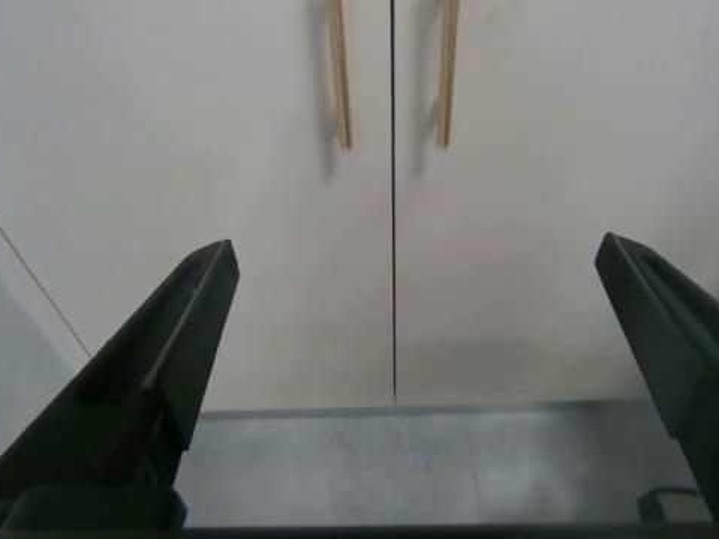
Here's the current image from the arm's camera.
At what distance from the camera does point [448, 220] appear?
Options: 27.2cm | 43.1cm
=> 43.1cm
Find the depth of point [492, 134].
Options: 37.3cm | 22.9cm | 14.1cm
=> 37.3cm
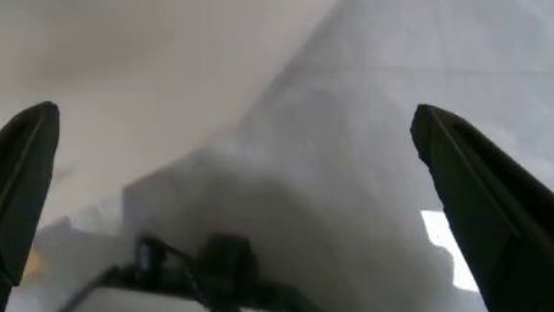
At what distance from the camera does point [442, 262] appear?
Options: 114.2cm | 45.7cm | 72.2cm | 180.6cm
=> 72.2cm
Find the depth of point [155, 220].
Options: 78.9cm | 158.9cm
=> 78.9cm
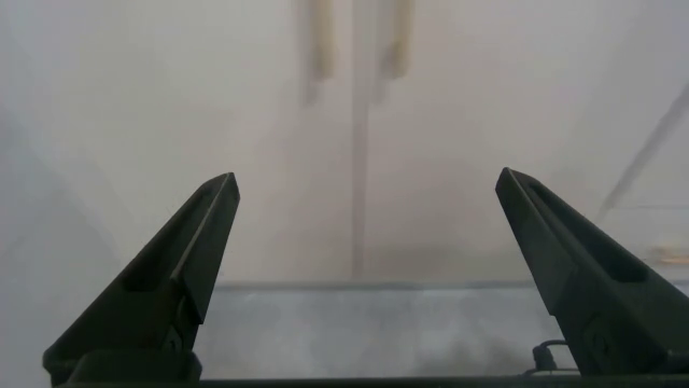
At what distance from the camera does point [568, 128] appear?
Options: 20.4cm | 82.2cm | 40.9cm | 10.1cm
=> 40.9cm
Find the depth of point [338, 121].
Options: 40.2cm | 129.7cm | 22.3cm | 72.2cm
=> 40.2cm
